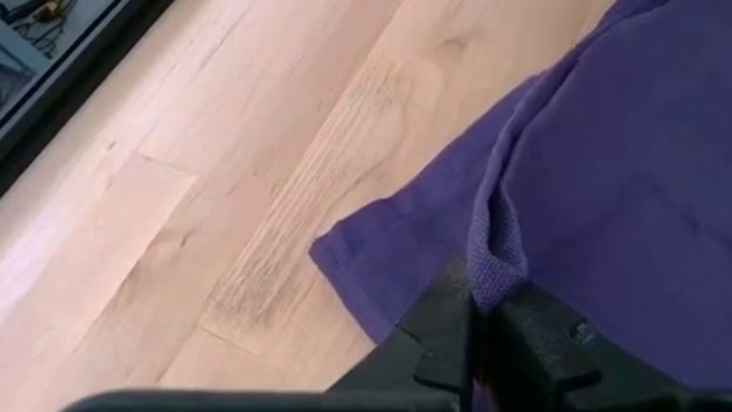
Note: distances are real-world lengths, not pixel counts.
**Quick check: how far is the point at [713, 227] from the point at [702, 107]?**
1.7 inches.

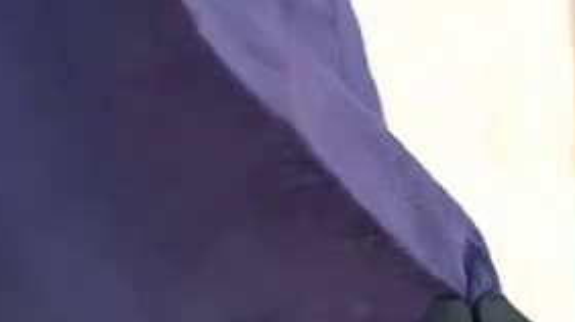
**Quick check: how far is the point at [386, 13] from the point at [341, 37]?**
1.6 inches.

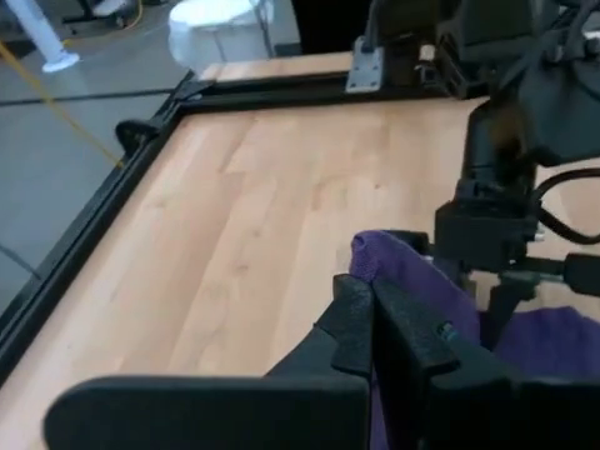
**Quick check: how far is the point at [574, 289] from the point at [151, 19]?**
176.4 inches.

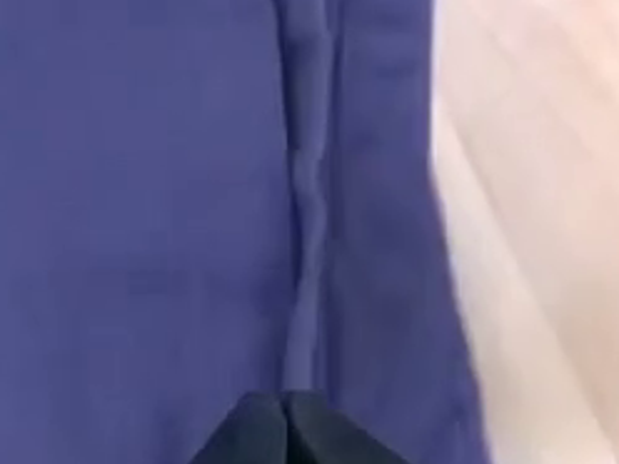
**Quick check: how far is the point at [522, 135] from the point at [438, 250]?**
1.0 inches.

